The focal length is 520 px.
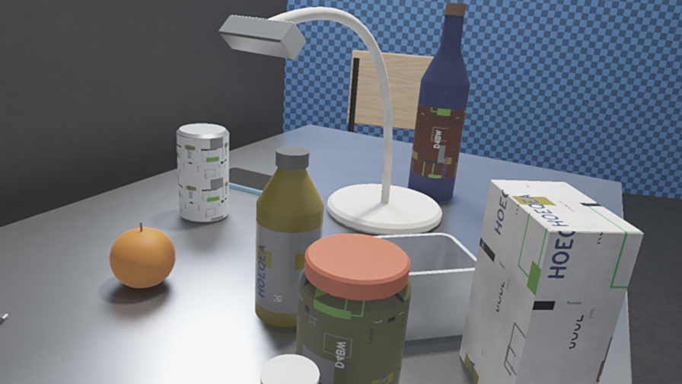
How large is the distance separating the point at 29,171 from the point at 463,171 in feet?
2.41

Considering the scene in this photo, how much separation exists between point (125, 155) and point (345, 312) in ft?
2.29

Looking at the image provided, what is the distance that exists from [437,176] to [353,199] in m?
0.15

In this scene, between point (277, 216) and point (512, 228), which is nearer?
point (512, 228)

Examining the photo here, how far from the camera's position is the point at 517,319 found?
1.169 feet

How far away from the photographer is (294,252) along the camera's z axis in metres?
0.46

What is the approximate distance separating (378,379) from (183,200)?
422mm

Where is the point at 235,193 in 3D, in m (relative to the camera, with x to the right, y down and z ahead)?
(-0.164, 0.003, 0.801)

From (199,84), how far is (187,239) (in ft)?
1.56

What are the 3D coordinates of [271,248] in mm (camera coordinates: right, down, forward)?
(-62, 51, 460)

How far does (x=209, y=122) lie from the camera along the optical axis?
3.526 feet

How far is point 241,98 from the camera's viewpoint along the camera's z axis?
1.16 meters

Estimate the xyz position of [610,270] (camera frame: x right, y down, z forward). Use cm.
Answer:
(17.4, 5.1, 33.3)

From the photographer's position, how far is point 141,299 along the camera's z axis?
0.51 metres

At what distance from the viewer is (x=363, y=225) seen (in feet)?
2.27

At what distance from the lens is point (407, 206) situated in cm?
75.4

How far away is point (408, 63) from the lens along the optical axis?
87.41 inches

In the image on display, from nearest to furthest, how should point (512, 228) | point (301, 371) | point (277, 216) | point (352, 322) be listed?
point (301, 371) → point (352, 322) → point (512, 228) → point (277, 216)

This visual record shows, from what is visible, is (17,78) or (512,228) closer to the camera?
(512,228)

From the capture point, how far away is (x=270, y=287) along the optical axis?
47.4 centimetres

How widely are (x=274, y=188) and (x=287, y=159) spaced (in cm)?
2.9

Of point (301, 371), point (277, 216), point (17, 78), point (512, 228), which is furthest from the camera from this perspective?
point (17, 78)

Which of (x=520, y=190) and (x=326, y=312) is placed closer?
(x=326, y=312)
